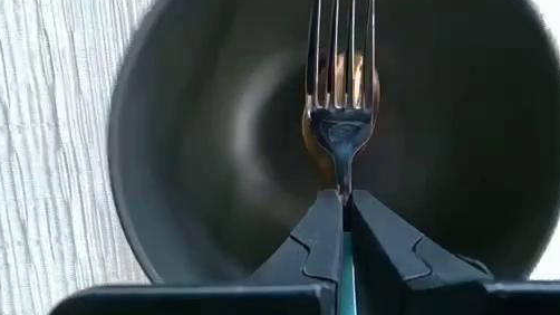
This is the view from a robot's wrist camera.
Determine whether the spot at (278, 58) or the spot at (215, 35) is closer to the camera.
spot at (215, 35)

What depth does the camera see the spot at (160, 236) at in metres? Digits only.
0.13

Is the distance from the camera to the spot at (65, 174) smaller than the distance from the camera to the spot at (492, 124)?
No.

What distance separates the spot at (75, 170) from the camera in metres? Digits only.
0.18

